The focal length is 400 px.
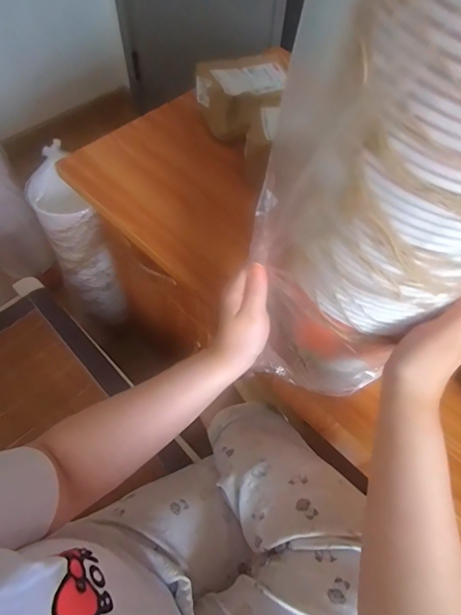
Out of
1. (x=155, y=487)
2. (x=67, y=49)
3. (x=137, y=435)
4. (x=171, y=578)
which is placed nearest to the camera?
(x=137, y=435)

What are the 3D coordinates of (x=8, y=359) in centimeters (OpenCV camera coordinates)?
(-45.8, 10.7, 82.0)

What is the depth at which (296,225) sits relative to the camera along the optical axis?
0.336 meters

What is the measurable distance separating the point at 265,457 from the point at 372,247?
0.375 meters

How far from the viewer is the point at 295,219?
0.336m

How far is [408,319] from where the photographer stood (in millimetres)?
331

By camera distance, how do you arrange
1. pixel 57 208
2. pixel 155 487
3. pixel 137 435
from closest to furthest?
pixel 137 435 < pixel 155 487 < pixel 57 208

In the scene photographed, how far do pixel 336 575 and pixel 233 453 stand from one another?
0.639 ft

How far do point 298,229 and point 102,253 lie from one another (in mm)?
701

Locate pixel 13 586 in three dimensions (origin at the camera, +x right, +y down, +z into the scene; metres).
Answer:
(-0.127, 0.164, 0.233)

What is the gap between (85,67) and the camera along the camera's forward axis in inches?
69.34

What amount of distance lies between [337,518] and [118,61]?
200.5 centimetres

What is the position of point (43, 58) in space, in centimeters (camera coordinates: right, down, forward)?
(-77.5, -103.3, 164.9)

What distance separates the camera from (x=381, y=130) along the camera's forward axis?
21.8 centimetres

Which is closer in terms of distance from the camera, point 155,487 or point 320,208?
point 320,208

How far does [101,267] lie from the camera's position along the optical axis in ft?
3.209

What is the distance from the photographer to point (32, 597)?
24.0 cm

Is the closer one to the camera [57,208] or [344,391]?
[344,391]

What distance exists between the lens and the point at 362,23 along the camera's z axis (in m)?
0.198

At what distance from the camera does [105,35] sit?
170.8 cm

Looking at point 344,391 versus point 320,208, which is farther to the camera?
point 344,391

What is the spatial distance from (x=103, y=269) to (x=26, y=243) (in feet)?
1.265

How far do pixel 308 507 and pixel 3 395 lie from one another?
2.066 ft
